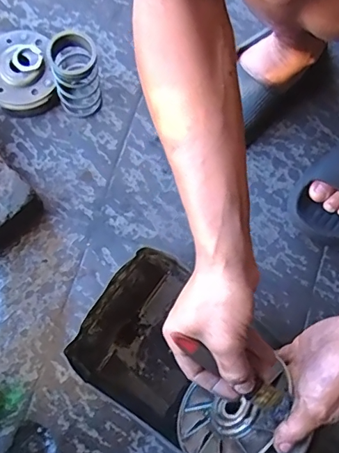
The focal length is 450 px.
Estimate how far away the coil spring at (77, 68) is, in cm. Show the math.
Endpoints: (65, 30), (87, 116)
Actual size ≈ 11.6 cm
Apparent size = √((87 - 65)² + (116 - 30)²) = 89 px
Distance = focal length · actual size / apparent size = 450 · 11.6 / 89 = 58.7 cm
